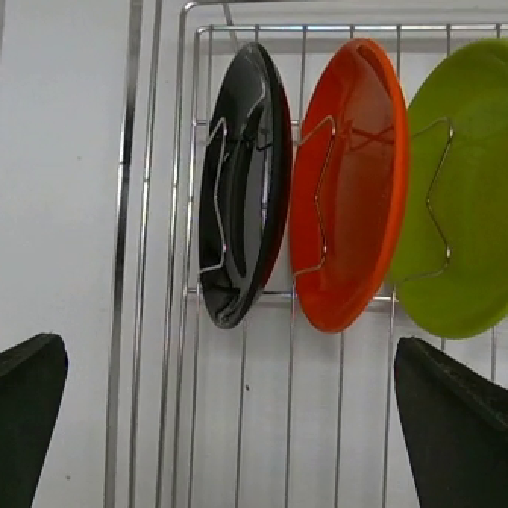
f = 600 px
> Which way should the lime green plate @ [493, 200] slide to get farther from the centre of the photo, right or left?
right
> If you kept only the pixel columns with index below width / 2, would the lime green plate @ [493, 200] still be visible?
no
> Which side of centre, right or left, is the only one the orange-red plate @ [348, 194] is absent from?
left
